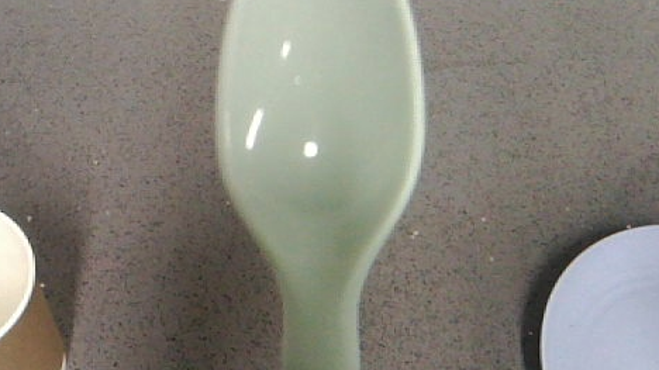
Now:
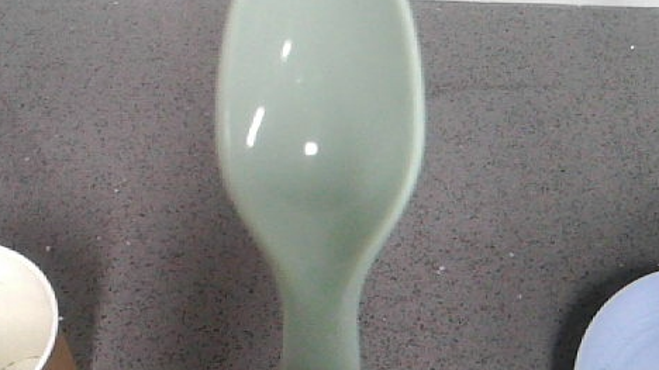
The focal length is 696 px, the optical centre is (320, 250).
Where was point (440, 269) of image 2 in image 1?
[413, 234]
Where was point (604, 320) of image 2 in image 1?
[572, 279]
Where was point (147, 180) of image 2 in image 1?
[126, 152]
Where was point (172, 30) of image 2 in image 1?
[150, 7]
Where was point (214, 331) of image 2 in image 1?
[194, 295]
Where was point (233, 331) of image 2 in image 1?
[212, 295]
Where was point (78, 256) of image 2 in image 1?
[58, 226]
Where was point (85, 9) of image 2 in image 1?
out of view
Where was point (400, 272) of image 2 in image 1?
hidden
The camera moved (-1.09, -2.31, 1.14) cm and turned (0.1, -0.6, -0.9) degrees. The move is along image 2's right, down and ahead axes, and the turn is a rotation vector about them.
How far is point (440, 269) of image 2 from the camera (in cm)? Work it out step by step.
Match in image 1: (413, 234)
Lens distortion: small
With the camera's turn undone = (413, 234) rotated by (-0.1, 0.6, 0.9) degrees = (421, 237)
Shift in y = 237 − 269 = -32 px
Pixels from centre = 237 − 250 = -13 px
Depth = (focal length × move down − pixels from centre × move ahead) ÷ shift = (696 × (-2.31) − (-13) × 1.14) ÷ (-32) = (-1607.76 − (-14.82)) ÷ (-32) = -1592.94 ÷ (-32) = 49.8 cm
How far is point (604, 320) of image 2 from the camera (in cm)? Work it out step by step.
Match in image 1: (572, 279)
Lens distortion: small
With the camera's turn undone = (572, 279) rotated by (-0.1, 0.6, 0.9) degrees = (580, 284)
Shift in y = 284 − 320 = -36 px
Pixels from centre = 284 − 250 = 34 px
Depth = (focal length × move down − pixels from centre × move ahead) ÷ shift = (696 × (-2.31) − 34 × 1.14) ÷ (-36) = (-1607.76 − 38.76) ÷ (-36) = -1646.52 ÷ (-36) = 45.7 cm
